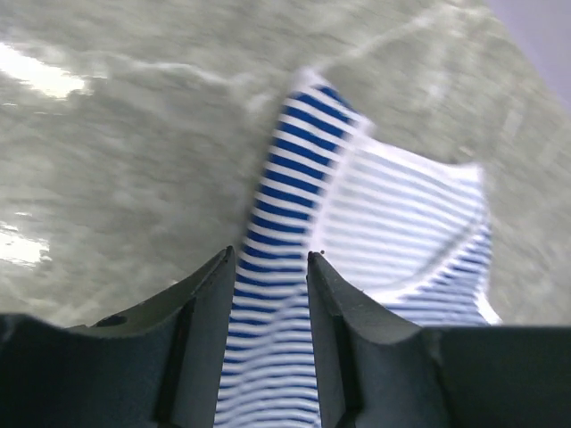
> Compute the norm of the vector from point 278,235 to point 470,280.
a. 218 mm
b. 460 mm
a. 218 mm
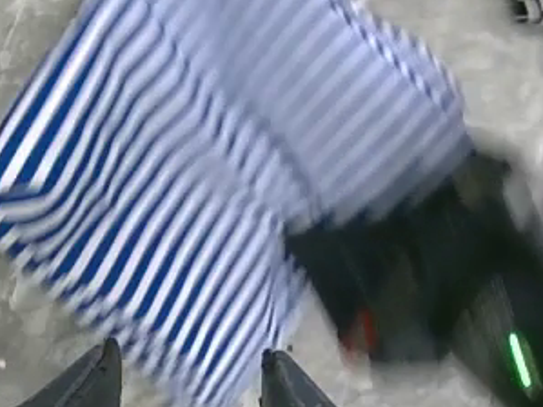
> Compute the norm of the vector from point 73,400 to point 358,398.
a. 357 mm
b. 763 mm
a. 357 mm
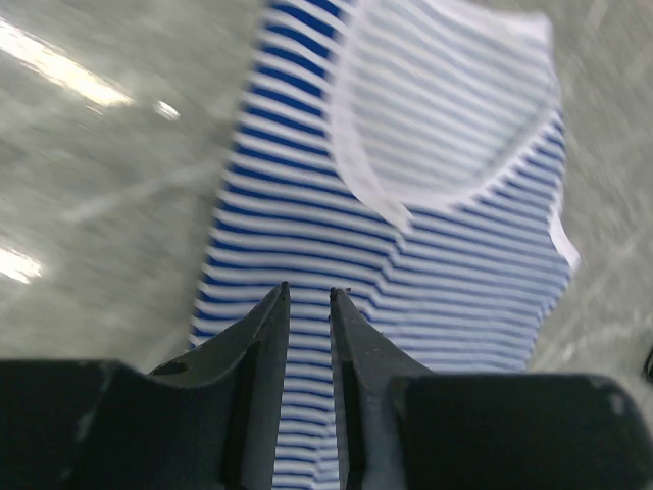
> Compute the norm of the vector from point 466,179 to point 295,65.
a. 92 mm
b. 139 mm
b. 139 mm
